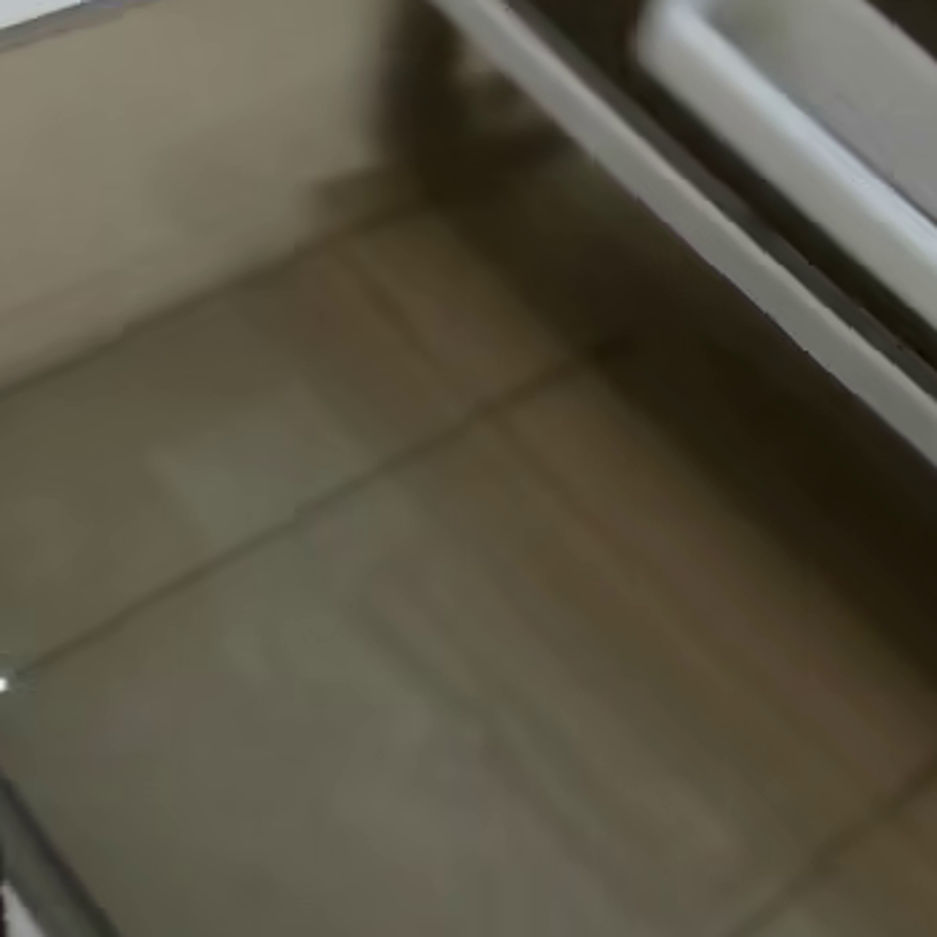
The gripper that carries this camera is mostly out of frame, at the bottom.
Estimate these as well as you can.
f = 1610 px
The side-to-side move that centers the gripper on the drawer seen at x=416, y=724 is 1.4 centimeters to the left.
